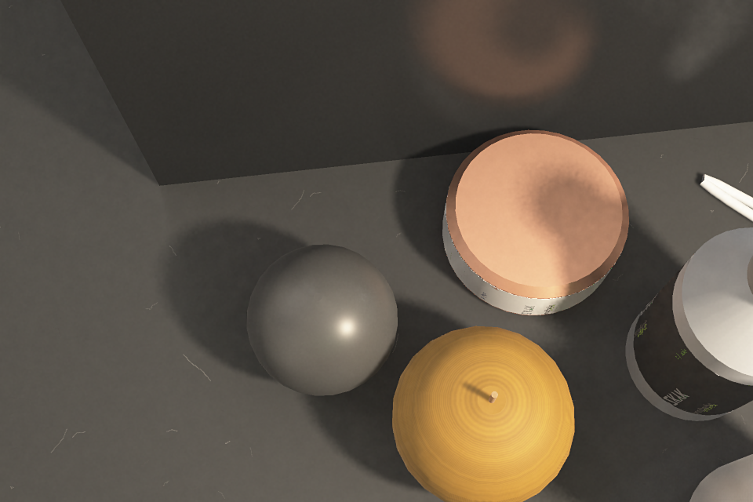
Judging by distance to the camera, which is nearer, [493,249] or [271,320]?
[271,320]

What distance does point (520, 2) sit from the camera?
0.36 meters

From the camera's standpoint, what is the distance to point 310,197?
468mm

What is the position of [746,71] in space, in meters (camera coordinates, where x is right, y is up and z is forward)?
(0.172, 0.083, 0.432)

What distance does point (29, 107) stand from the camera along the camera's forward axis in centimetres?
48.7

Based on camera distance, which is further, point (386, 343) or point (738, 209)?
point (738, 209)

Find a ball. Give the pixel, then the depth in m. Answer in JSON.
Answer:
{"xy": [321, 320], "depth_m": 0.378}

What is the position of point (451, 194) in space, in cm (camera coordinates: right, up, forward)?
(3.5, 2.7, 43.3)

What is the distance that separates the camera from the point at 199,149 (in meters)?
0.44

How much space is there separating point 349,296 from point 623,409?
0.14m

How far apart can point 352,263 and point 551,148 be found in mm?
116

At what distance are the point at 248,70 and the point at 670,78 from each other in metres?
0.20

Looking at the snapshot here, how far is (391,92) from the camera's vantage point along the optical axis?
411 millimetres

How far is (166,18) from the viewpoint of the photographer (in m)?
0.34

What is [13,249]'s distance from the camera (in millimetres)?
459

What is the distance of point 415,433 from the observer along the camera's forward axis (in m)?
0.37

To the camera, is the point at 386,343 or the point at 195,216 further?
the point at 195,216

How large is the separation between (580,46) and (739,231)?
10.2 centimetres
